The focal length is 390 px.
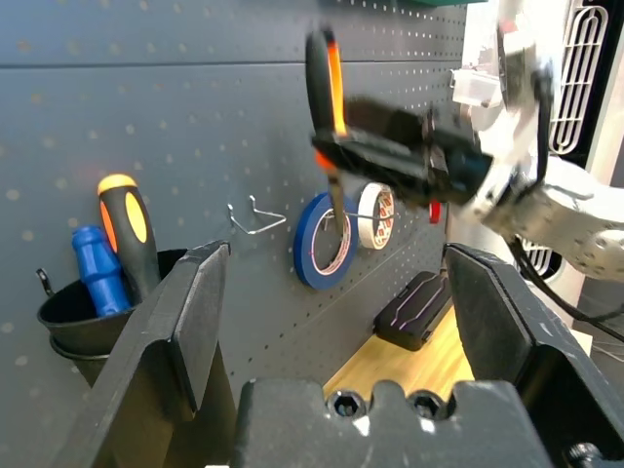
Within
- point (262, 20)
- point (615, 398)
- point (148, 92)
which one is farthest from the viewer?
point (262, 20)

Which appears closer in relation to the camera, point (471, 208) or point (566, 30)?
point (471, 208)

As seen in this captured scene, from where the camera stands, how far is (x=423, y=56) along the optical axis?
1.885ft

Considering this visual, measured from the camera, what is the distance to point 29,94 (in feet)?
0.67

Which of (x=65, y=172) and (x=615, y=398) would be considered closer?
(x=615, y=398)

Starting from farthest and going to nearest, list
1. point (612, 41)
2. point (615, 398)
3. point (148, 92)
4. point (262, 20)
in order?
point (612, 41) → point (262, 20) → point (148, 92) → point (615, 398)

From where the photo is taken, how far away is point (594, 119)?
0.81m

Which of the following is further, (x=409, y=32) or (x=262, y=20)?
(x=409, y=32)

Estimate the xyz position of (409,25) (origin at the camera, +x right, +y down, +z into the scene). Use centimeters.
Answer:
(13.6, -28.5, 52.0)

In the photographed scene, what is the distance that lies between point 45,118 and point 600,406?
263 millimetres

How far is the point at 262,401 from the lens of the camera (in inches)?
2.17

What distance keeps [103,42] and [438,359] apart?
0.56 meters

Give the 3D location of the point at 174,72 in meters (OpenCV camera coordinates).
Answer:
(-0.094, -0.113, 0.267)

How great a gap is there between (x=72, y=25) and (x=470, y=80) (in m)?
0.62

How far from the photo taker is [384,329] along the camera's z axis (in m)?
0.61

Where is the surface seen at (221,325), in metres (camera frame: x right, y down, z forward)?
(-0.081, 0.084, 0.356)

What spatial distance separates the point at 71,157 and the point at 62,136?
1.3 cm

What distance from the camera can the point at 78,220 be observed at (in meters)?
0.24

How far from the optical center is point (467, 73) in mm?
662

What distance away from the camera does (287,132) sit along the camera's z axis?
1.217 feet

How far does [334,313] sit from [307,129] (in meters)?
0.25

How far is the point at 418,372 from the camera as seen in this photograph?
1.809 ft
